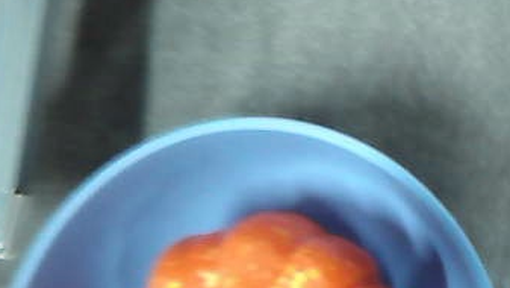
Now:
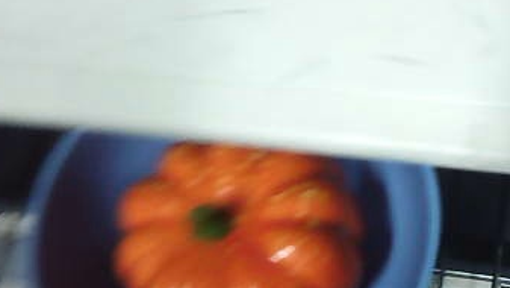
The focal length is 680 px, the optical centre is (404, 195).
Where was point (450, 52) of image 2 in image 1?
out of view
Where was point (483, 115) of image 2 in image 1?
out of view
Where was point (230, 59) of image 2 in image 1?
out of view
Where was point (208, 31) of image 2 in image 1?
out of view
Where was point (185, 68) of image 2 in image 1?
out of view
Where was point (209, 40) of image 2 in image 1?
out of view
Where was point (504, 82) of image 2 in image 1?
out of view
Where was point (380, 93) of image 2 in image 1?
out of view
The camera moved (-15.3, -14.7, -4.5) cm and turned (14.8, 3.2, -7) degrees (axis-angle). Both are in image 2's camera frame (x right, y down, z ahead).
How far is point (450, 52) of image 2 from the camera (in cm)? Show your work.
Same point in image 1: out of view, so can't triangulate
Depth by eye ≈ 14.4 cm
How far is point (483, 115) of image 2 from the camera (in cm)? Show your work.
Same point in image 1: out of view, so can't triangulate
Depth by eye ≈ 13.8 cm
